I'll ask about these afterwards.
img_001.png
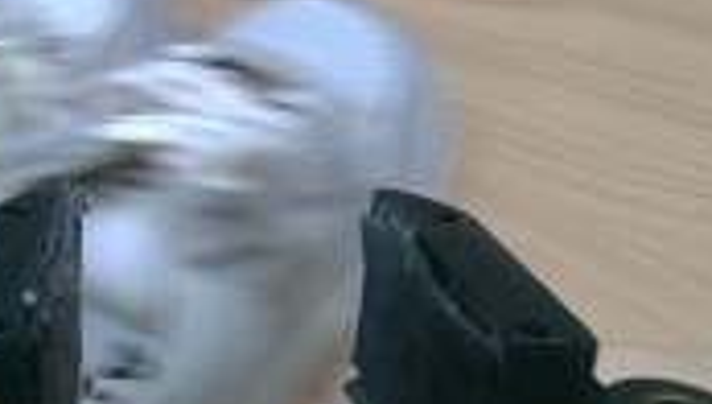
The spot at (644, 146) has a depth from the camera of 0.242 m.
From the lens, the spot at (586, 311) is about 0.212 m away.
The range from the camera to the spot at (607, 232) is 0.225 m.
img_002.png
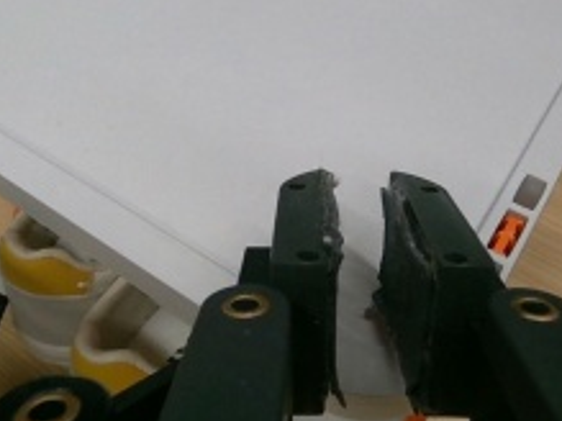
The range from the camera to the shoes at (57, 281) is 0.222 m.
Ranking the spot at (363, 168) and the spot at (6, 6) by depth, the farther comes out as the spot at (6, 6).
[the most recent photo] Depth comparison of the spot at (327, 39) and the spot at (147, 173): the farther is the spot at (327, 39).
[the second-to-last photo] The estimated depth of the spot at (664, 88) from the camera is 0.254 m.
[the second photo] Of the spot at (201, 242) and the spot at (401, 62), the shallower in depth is the spot at (201, 242).
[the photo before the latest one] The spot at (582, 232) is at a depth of 0.225 m.
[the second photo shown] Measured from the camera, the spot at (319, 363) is 0.079 m away.
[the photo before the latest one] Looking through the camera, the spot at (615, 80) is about 0.256 m away.
